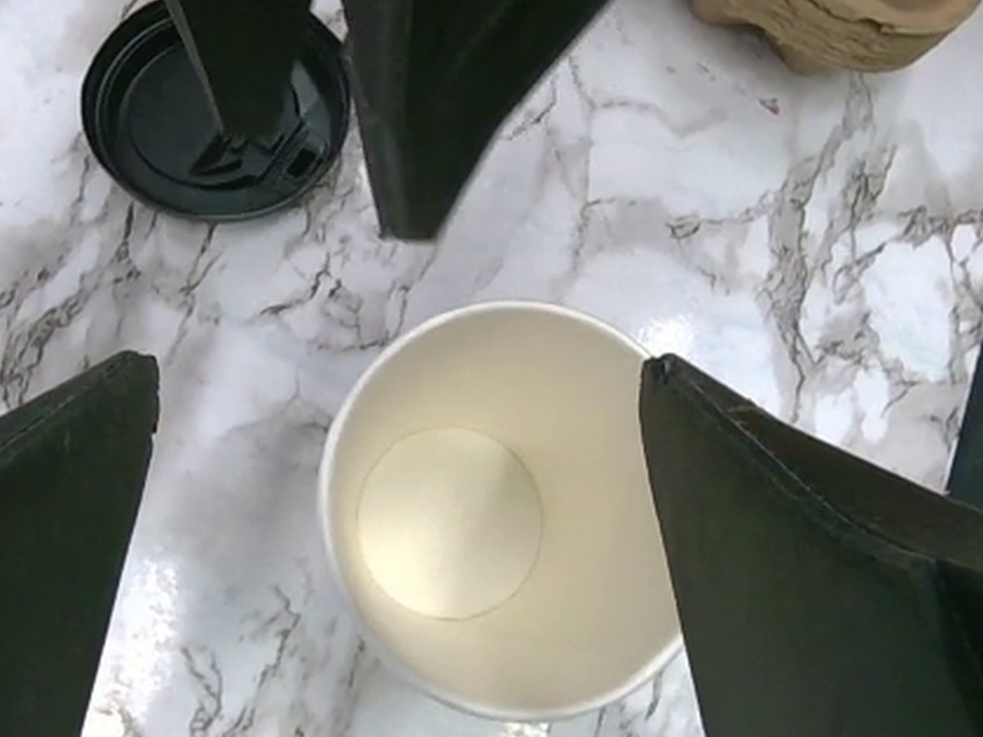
Prompt: The gripper tips — how far from the round black lid at pixel (x=160, y=125)? Answer in cm.
Response: 21

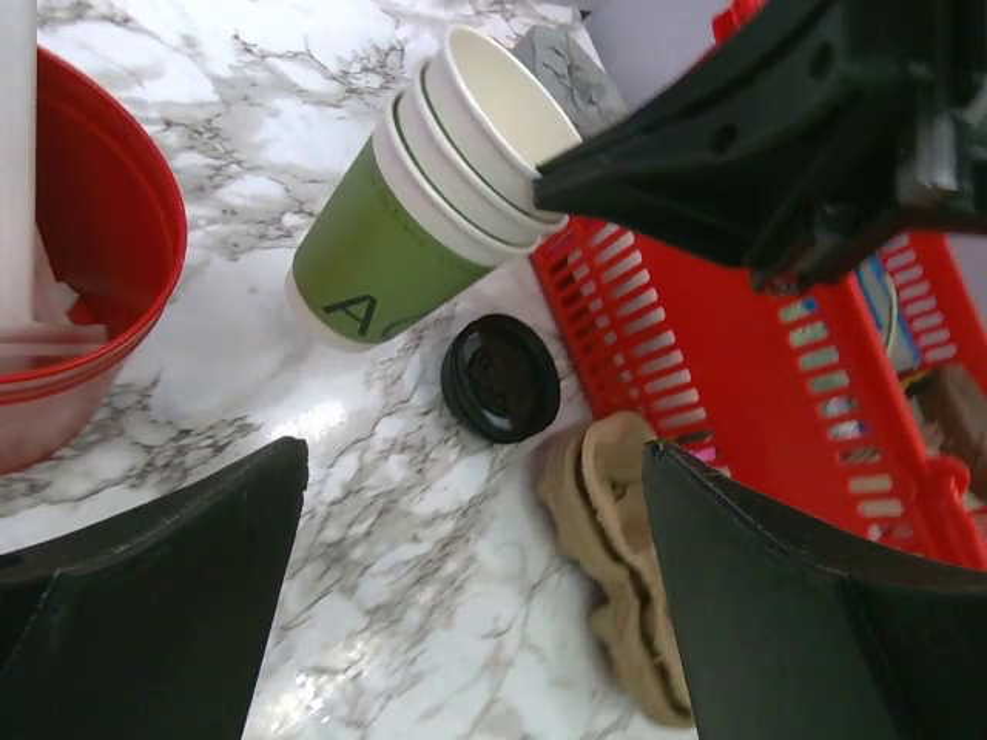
Prompt: The gripper tips — how far from the tilted cup? Answer in cm.
Response: 14

